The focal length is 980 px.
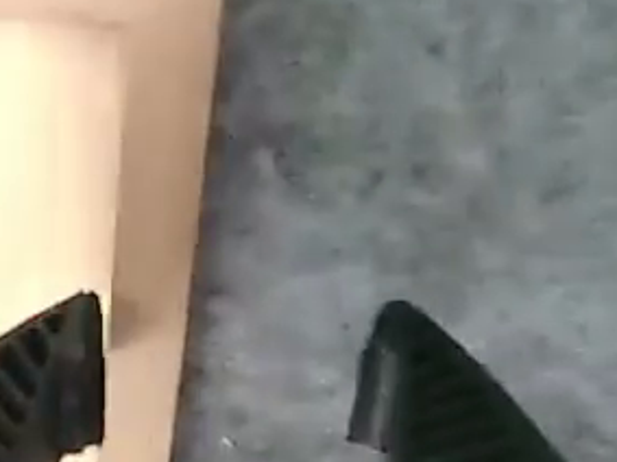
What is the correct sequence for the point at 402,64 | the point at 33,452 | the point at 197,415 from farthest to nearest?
the point at 197,415 → the point at 402,64 → the point at 33,452

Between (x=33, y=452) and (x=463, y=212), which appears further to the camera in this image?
(x=463, y=212)

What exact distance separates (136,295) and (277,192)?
0.076 feet

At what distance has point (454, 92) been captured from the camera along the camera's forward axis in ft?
0.415

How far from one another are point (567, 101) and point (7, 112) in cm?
7.1

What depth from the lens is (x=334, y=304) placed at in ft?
0.458

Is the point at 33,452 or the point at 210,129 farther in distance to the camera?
the point at 210,129

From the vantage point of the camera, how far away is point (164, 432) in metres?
0.136

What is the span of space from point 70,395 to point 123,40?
0.139ft

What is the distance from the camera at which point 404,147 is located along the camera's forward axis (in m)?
0.129

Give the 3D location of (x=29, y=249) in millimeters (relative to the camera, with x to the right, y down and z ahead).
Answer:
(-37, 3, 127)

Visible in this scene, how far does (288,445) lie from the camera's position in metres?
0.150

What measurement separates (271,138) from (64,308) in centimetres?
3.4

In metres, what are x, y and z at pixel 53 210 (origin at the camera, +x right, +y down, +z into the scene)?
(-0.033, -0.003, 0.125)

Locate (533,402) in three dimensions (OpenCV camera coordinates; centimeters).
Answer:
(3.2, 2.5, 15.0)

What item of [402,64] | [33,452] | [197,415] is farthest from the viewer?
[197,415]

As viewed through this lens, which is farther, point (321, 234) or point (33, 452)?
point (321, 234)

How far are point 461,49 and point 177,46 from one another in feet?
0.119

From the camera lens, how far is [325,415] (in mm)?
148

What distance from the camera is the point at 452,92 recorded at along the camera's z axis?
4.98 inches

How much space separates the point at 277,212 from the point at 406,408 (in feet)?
0.115

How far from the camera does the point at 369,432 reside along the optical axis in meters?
0.121

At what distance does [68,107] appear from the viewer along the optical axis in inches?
4.70
